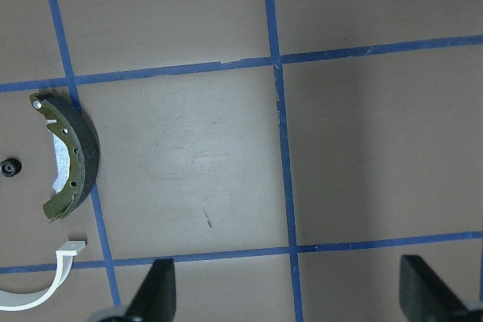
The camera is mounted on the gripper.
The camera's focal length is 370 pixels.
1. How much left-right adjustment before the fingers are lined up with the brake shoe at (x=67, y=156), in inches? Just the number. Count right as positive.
-9.3
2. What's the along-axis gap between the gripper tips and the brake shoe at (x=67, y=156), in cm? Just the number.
27.4
